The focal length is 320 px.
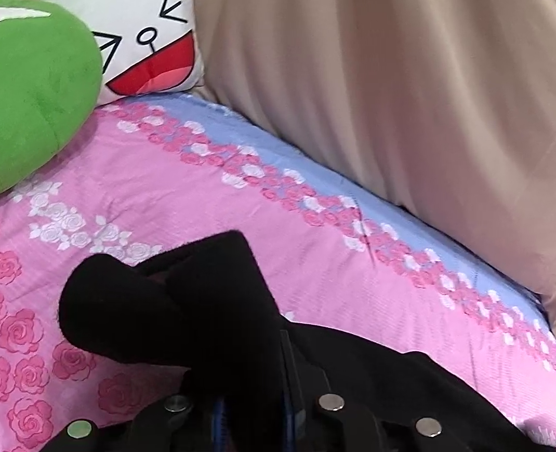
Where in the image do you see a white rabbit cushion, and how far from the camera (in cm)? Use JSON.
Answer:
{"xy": [146, 25], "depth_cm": 41.4}

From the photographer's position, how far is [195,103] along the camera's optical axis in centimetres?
60.3

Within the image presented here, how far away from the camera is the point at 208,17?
50.0cm

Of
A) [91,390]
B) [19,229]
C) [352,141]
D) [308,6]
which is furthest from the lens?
[352,141]

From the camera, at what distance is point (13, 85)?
20.7 cm

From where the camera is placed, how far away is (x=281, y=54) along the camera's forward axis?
1.633 feet

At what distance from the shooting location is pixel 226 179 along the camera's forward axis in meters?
0.45

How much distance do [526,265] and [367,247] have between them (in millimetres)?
407

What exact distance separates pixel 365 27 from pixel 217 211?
1.184 ft

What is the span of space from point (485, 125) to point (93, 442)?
1.812ft

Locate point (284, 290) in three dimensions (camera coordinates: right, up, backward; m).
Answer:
(0.007, -0.066, -0.328)

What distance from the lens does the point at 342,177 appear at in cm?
61.0

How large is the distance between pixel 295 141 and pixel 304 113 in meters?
0.07

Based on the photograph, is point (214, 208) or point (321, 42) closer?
point (214, 208)

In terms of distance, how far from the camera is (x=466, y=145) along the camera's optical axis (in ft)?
1.42

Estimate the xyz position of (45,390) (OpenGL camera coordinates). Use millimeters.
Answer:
(-155, -107, -150)

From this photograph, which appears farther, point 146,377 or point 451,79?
point 451,79

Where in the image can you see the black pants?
(172, 306)

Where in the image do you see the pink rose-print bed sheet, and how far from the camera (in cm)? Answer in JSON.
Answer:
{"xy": [151, 181], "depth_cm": 37.0}

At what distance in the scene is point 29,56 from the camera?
0.22 meters
